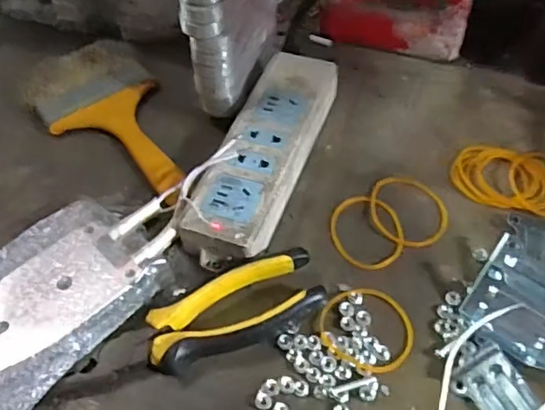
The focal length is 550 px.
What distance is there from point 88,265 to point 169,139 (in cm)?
13.6

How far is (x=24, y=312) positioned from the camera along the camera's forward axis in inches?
12.60

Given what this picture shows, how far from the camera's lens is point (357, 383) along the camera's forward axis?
1.029 feet

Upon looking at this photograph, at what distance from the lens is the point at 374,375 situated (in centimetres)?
31.7

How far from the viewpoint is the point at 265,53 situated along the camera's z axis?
18.12 inches

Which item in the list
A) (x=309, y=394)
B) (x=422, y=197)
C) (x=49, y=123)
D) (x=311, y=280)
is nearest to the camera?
(x=309, y=394)

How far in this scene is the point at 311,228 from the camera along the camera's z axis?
0.38 meters

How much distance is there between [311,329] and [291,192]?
3.99 inches

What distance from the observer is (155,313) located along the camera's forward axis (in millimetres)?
328

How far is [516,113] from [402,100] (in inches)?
3.56

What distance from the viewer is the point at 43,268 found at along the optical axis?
33.4cm

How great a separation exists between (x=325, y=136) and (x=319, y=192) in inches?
2.07

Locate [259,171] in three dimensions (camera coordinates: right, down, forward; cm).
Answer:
(-0.9, -2.3, 37.4)

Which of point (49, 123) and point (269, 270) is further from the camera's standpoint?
point (49, 123)

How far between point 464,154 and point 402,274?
117 mm

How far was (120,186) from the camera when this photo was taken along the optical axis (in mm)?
410

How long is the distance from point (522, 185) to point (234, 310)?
221mm

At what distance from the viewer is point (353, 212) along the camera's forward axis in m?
0.39

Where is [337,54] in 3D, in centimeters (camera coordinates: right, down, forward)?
(5.5, -12.7, 47.1)

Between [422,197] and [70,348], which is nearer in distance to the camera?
[70,348]

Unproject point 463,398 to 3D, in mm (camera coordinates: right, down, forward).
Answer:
(107, 108, 308)

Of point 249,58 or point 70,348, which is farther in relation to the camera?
point 249,58

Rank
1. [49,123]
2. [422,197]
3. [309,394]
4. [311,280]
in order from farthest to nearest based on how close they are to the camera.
[49,123] > [422,197] > [311,280] > [309,394]
